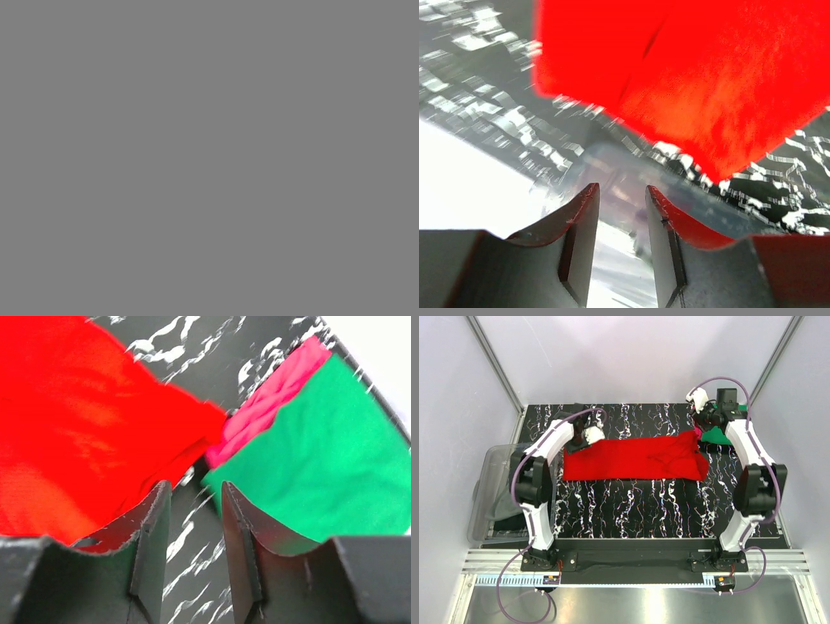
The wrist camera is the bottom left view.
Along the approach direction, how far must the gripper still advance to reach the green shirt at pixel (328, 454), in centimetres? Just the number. 13.1
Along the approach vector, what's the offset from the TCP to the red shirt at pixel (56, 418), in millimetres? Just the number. 126
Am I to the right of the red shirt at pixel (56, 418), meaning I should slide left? yes
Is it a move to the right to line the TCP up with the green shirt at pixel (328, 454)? yes
